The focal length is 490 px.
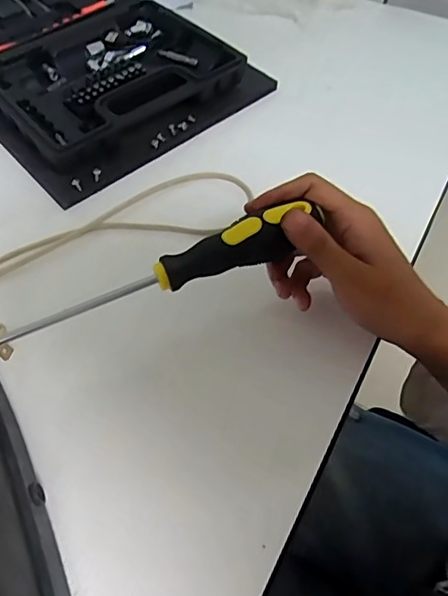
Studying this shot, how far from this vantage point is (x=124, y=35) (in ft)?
1.615

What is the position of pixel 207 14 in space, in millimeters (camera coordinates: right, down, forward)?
(-22, -339, 574)

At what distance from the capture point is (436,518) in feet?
1.387

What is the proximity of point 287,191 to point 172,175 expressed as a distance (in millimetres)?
164

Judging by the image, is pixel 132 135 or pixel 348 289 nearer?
pixel 348 289

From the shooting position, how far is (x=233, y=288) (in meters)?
0.351

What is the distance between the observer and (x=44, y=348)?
313 mm

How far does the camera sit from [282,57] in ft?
1.929

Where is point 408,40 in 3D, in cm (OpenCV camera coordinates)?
(21.0, -30.0, 59.0)

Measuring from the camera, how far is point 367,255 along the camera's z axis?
29.3cm

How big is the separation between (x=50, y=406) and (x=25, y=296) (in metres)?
0.089

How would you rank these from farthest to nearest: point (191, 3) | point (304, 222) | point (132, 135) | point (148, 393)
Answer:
point (191, 3), point (132, 135), point (148, 393), point (304, 222)

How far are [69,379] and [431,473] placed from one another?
0.316 metres

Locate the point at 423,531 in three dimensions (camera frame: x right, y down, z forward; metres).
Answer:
(0.151, 0.179, 0.415)

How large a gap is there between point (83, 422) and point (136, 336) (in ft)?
0.219

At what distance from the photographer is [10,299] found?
341 millimetres

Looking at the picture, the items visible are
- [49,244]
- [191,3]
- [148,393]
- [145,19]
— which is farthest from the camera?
[191,3]

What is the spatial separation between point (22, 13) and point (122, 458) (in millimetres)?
495

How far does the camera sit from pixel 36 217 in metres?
0.384

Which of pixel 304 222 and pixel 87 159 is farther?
pixel 87 159

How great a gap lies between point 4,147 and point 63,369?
0.237 metres

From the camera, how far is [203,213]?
398 mm

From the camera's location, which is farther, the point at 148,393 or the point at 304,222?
the point at 148,393
